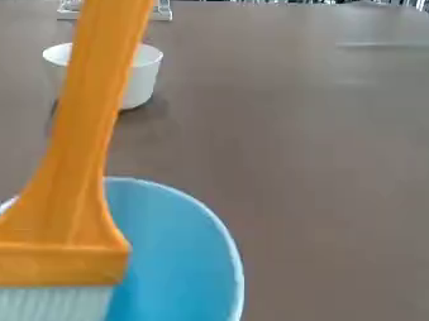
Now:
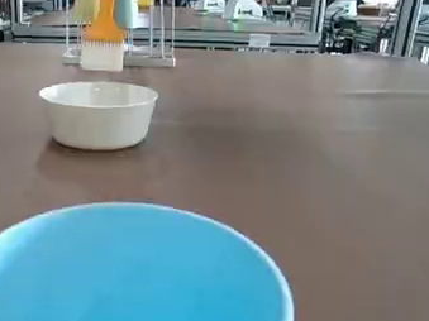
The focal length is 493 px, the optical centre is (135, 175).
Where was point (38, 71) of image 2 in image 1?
[32, 28]
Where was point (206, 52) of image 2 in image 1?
[199, 3]
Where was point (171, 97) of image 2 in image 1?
[169, 53]
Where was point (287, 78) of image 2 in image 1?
[286, 31]
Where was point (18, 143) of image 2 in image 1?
[22, 106]
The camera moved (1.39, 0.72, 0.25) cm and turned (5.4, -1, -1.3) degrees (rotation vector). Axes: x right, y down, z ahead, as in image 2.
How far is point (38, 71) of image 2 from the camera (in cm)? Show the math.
Match in image 1: (32, 28)
Lens distortion: small
With the camera's turn undone = (32, 28) rotated by (-5.4, 1, 1.3) degrees = (46, 76)
Disparity in x = 46 - 38 = 8 px, too small to triangulate
Depth by eye: about 88.4 cm
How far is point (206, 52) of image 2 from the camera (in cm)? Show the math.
Match in image 1: (199, 3)
Lens distortion: small
With the camera's turn undone = (199, 3) rotated by (-5.4, 1, 1.3) degrees = (209, 55)
Disparity in x = 209 - 206 = 3 px, too small to triangulate
Depth by eye: about 121.6 cm
